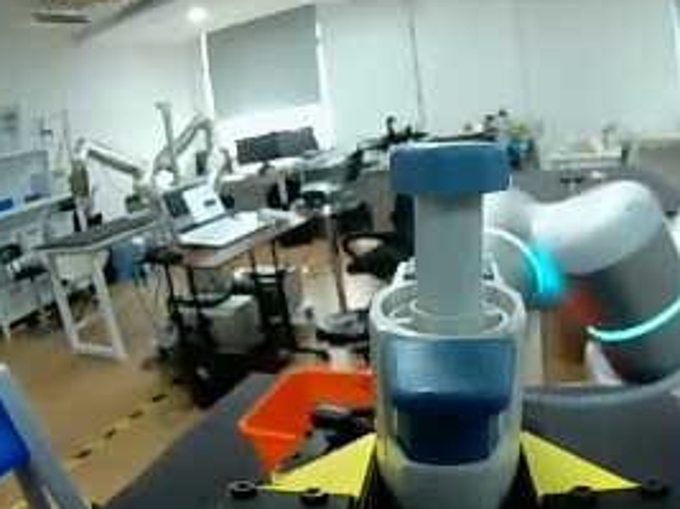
distance camera to pixel (x=576, y=174) = 244 centimetres
distance camera to pixel (x=39, y=202) = 435 centimetres
distance camera to pixel (x=286, y=133) = 592 centimetres
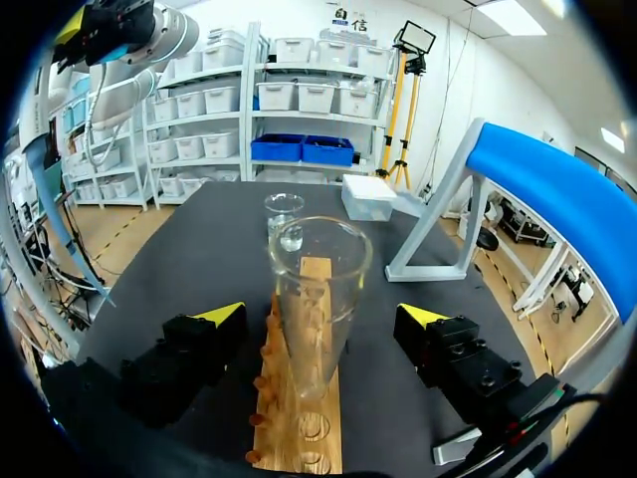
distance camera to pixel (x=284, y=188) = 60 centimetres
distance camera to pixel (x=448, y=212) = 236 centimetres
distance camera to pixel (x=353, y=76) = 147 centimetres
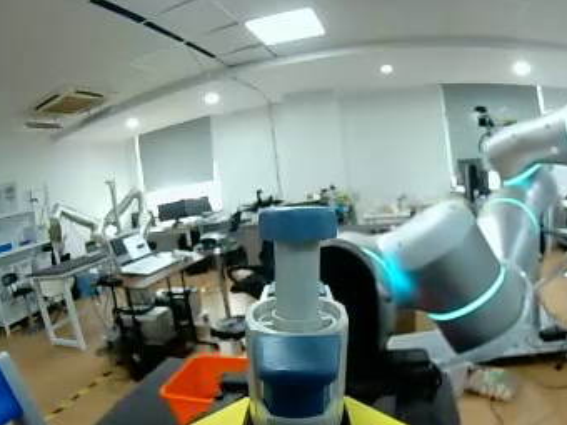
distance camera to pixel (x=140, y=330) = 227 centimetres
distance camera to pixel (x=122, y=247) = 227 centimetres
distance camera to pixel (x=554, y=409) = 118 centimetres
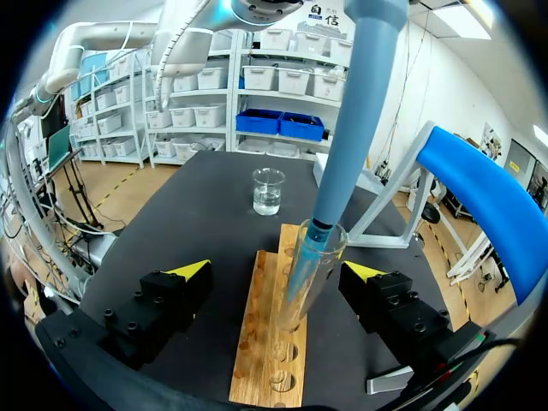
distance camera to pixel (x=224, y=174) = 52 centimetres
distance camera to pixel (x=292, y=93) = 142 centimetres
distance camera to pixel (x=141, y=139) = 202 centimetres
